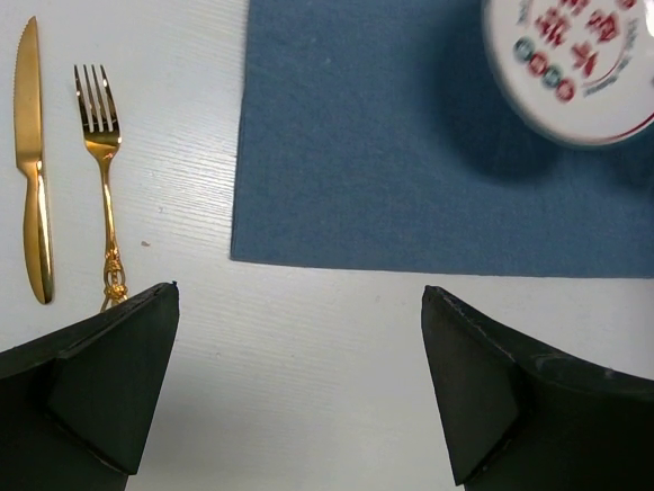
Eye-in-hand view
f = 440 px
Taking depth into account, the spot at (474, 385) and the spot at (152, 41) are 366 mm apart.
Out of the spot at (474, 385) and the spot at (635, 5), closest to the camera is the spot at (474, 385).
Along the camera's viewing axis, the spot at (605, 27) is 363 mm out.
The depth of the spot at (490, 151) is 431 mm.
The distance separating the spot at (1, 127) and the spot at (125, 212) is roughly 107 mm.
